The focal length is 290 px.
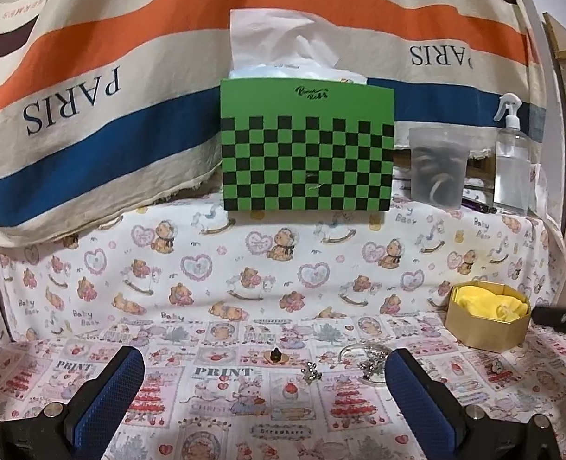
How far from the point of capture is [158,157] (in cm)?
29.0

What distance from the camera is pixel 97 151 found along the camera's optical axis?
0.820 feet

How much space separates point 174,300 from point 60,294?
0.177 metres

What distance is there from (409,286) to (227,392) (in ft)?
0.840

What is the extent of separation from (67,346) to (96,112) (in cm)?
27.3

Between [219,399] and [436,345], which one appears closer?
[219,399]

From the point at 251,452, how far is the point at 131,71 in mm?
364

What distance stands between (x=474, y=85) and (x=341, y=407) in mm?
478

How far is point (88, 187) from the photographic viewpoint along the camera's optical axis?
255 millimetres

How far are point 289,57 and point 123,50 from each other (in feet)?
0.641

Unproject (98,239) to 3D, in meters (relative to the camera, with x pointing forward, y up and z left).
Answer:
(0.287, -0.006, 0.217)

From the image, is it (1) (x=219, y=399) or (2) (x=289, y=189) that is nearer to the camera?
(1) (x=219, y=399)

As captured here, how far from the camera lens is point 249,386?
8.46 inches

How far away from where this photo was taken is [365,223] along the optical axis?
0.312 meters

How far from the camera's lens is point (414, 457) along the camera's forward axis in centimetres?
13.6

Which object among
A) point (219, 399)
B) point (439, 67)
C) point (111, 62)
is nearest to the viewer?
point (219, 399)

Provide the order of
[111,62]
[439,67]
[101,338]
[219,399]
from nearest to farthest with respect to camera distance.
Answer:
[219,399] < [111,62] < [101,338] < [439,67]

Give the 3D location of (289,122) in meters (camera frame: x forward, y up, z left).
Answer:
(0.256, 0.102, -0.007)

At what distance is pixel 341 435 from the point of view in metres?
0.166

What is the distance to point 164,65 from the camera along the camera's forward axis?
25.0 centimetres

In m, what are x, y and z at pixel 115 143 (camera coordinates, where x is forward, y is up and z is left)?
(0.255, 0.098, 0.174)

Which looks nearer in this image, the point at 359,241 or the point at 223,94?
the point at 223,94

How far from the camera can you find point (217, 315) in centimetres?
33.1
